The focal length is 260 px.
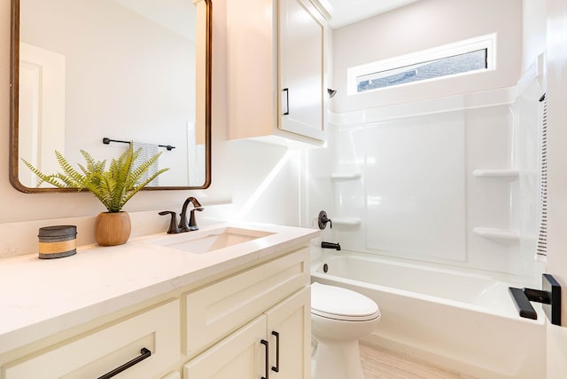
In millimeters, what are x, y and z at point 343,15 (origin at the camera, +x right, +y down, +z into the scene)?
(585, -1697, 2518)

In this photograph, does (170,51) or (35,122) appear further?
(170,51)

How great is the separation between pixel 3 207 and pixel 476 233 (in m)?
2.79

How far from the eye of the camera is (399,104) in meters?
2.43

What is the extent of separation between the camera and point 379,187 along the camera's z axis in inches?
100

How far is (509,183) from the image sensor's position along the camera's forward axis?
203cm

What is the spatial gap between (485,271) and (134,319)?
251 cm

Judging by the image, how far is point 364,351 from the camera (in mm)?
1829

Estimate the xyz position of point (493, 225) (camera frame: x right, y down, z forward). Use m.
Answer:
(1.69, 0.29, 2.08)

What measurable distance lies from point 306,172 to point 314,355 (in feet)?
4.52

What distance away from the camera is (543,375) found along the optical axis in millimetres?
1408

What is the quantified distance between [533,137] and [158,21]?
231 cm

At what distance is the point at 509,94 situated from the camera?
2.01 m

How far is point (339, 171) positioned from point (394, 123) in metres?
0.70

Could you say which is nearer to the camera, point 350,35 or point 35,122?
point 35,122

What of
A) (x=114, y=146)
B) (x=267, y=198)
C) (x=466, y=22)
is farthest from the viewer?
(x=466, y=22)

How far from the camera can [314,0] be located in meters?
1.58

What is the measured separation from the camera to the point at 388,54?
2.50m

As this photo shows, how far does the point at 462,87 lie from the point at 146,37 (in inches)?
93.9

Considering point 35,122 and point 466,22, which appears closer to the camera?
point 35,122

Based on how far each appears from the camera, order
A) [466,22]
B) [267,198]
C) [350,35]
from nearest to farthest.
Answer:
[267,198] < [466,22] < [350,35]

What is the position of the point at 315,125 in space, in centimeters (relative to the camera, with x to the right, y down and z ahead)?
(21, -41, 167)

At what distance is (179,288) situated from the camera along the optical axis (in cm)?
62
